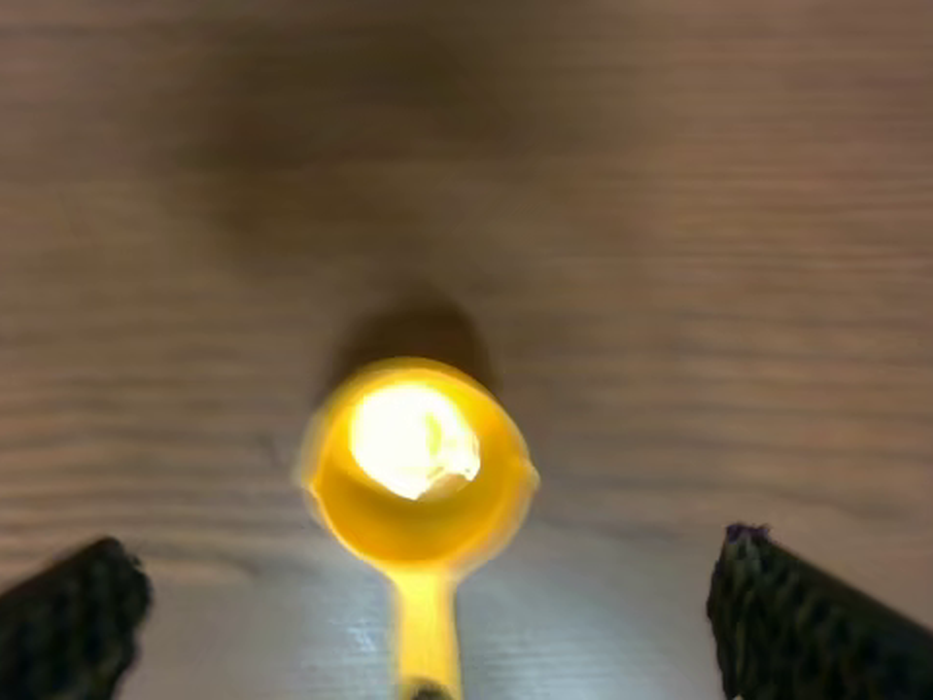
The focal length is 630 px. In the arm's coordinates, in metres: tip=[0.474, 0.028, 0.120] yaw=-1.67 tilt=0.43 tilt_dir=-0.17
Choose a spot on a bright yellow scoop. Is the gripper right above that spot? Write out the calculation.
Bright yellow scoop: at (418, 477)
Spot straight below the gripper: (416, 440)
Offset right in the image ≈ 0.001 m
Offset up in the image ≈ -0.013 m
Image right, in the arm's axes = (cos(yaw), sin(yaw)) = (cos(-1.67), sin(-1.67)) = (-0.099, -0.995)
Image up, in the arm's axes = (-sin(yaw), cos(yaw)) = (0.995, -0.099)
Move = offset right × image right + offset up × image up = 0.001 × (-0.099, -0.995) + (-0.013) × (0.995, -0.099) = (-0.013, 0.000) m
Goal = tip + move = (0.474, 0.028) + (-0.013, 0.000) = (0.461, 0.028) m
Length of the move = √((-0.013)² + 0.000²) = 0.013 m
Lined up (within 0.02 m)? 0.013 < 0.02, so yes
